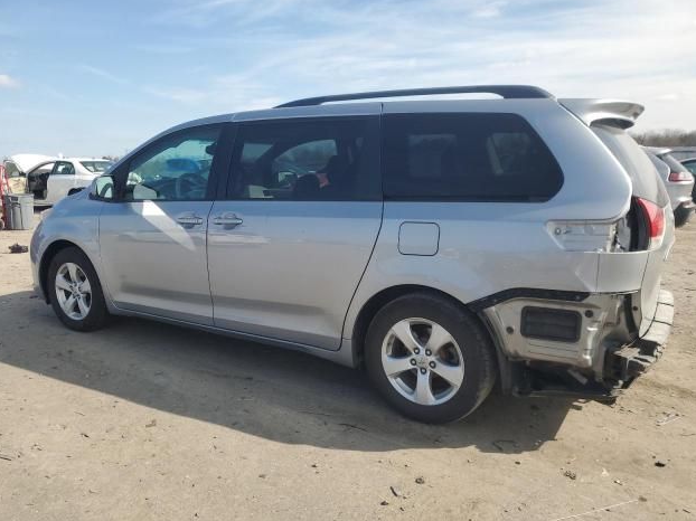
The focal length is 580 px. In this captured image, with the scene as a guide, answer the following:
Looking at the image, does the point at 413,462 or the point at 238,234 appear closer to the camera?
the point at 413,462

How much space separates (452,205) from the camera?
130 inches

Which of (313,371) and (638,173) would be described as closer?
(638,173)

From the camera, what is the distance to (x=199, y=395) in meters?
3.91

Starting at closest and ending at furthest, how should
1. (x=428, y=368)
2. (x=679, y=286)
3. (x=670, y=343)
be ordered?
(x=428, y=368) → (x=670, y=343) → (x=679, y=286)

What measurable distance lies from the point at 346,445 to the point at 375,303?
0.86 meters

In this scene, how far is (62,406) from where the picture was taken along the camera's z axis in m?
3.72

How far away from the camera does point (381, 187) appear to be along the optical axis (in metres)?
3.57

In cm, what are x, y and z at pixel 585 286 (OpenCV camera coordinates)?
(119, 13, 290)

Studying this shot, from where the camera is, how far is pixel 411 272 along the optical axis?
11.0 feet

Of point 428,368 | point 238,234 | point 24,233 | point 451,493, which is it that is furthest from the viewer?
point 24,233

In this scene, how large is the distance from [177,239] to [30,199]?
10640mm

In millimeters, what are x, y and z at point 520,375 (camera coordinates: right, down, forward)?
(967, 642, 3260)

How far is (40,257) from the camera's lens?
17.2 ft

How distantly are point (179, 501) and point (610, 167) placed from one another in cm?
269

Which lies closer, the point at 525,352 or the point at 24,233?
the point at 525,352

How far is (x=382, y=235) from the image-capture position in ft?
11.3

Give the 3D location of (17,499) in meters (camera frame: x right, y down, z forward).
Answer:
(-1.55, 1.12, 2.74)

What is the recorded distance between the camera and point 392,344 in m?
3.55

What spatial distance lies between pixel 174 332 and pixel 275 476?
103 inches

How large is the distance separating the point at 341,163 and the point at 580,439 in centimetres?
219

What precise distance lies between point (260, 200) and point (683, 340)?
375 centimetres

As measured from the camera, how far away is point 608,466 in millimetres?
3041
